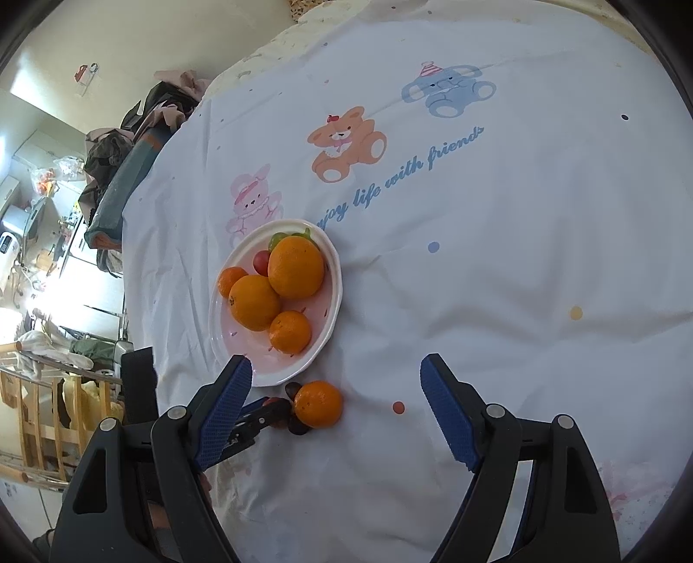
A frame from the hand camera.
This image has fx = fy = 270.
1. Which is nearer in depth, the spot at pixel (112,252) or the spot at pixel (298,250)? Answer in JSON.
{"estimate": "spot at pixel (298,250)"}
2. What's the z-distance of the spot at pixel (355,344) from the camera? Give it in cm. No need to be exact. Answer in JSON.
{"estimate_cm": 23}
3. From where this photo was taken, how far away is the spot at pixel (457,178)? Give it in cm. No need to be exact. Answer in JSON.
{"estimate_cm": 22}
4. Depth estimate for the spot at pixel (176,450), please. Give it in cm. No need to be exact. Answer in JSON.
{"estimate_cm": 5}
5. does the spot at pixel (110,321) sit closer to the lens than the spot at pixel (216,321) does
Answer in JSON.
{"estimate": false}
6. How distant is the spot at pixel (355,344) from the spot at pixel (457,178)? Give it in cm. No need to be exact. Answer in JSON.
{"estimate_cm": 18}
